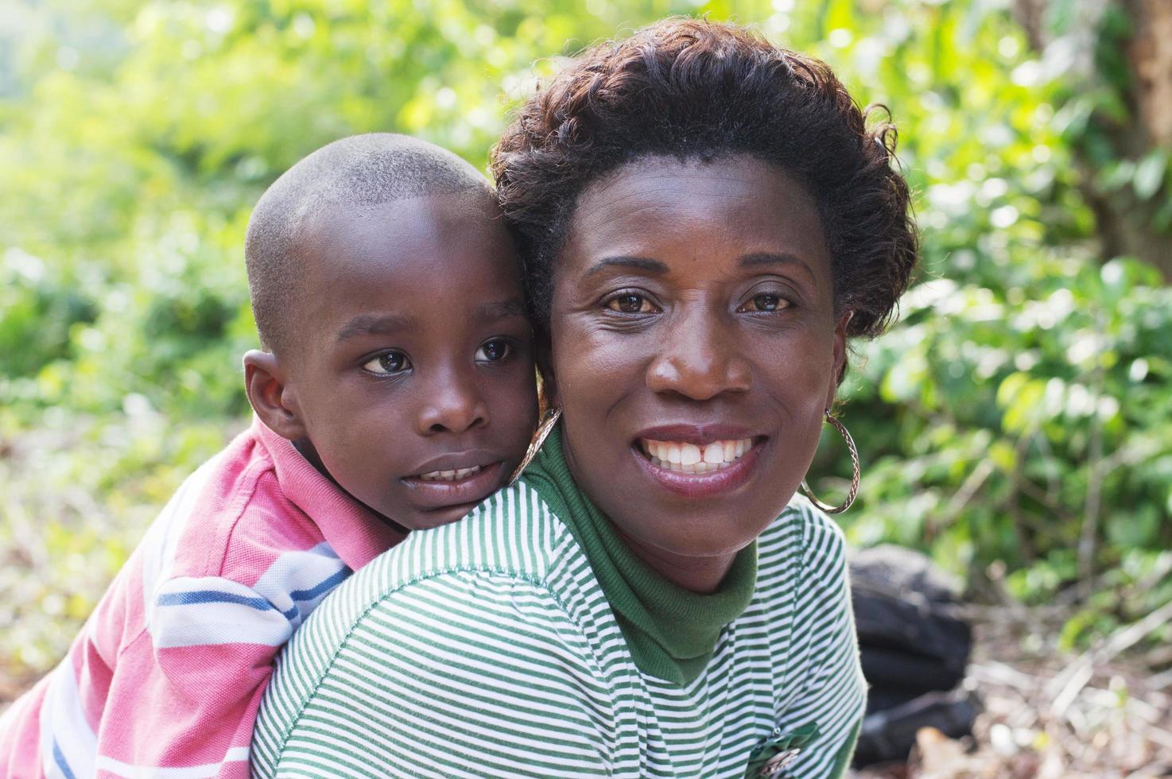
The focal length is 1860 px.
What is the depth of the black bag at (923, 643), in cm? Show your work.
Opposite edges: (901, 547), (905, 761)
True size: about 16.3 cm
Apparent size = sqrt((905 - 901)^2 + (761 - 547)^2) = 214 px
Distance from the camera = focal length * true size / apparent size = 1860 * 16.3 / 214 = 141.7 cm
